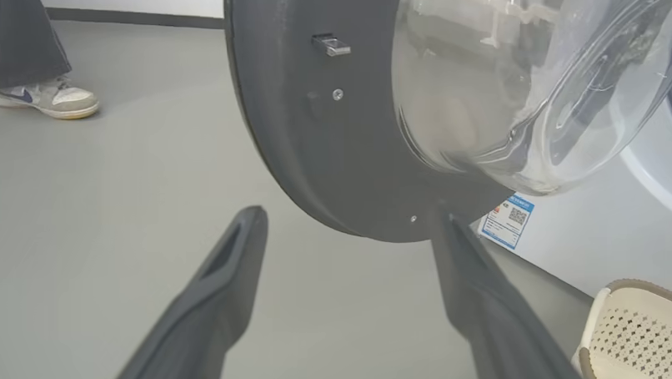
the dark skirting seen at [127, 17] depth: 1.39 m
range the spot at pixel [320, 209] to the dark skirting seen at [127, 17]: 1.46 m
camera range to the spot at pixel [508, 218]: 0.66 m
the spot at pixel [608, 216] depth (from camera): 0.55 m
